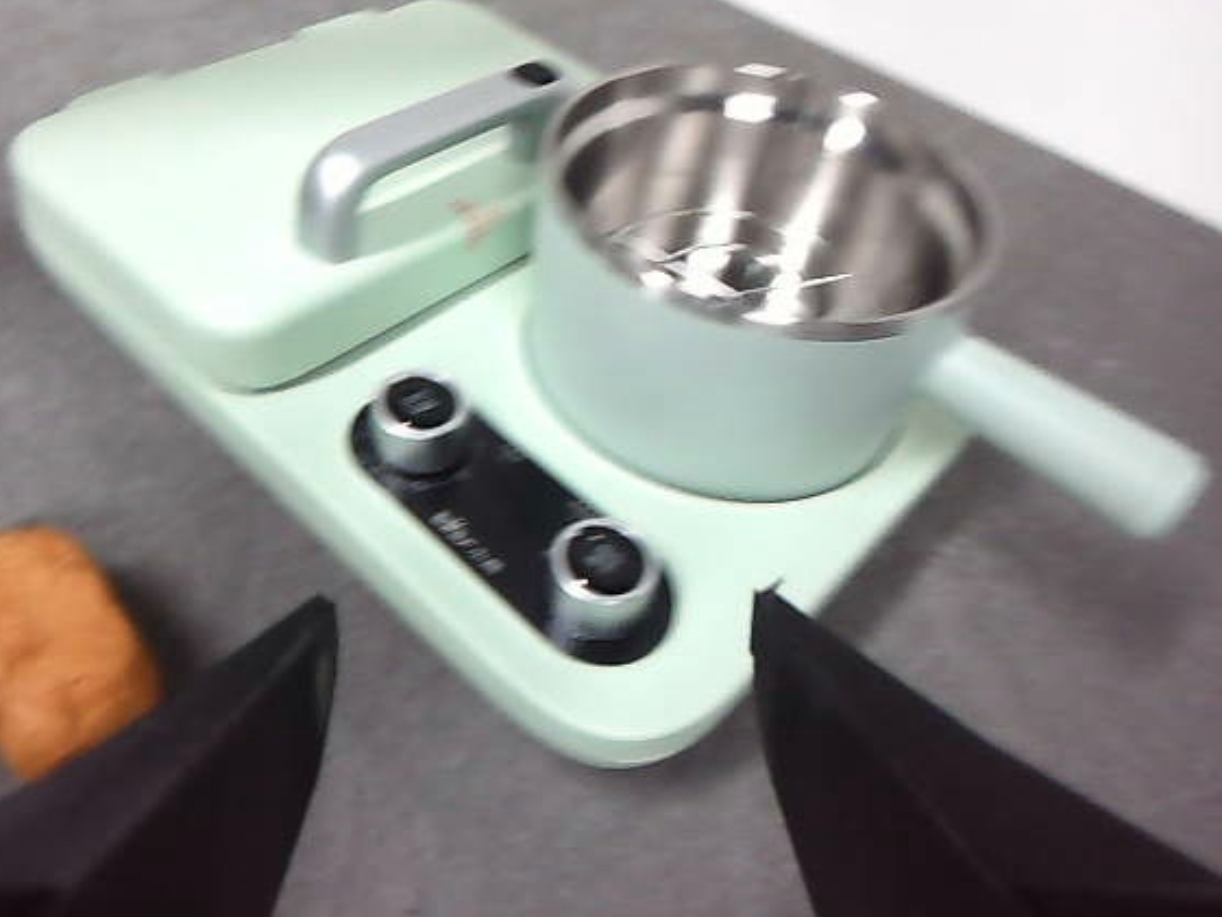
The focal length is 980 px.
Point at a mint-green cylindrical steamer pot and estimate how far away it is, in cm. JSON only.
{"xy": [765, 262], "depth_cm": 39.5}
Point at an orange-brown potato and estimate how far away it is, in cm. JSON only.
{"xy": [57, 665], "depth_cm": 28.9}
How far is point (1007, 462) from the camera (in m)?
0.458
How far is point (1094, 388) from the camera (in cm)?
50.3
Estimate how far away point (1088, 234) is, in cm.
60.6
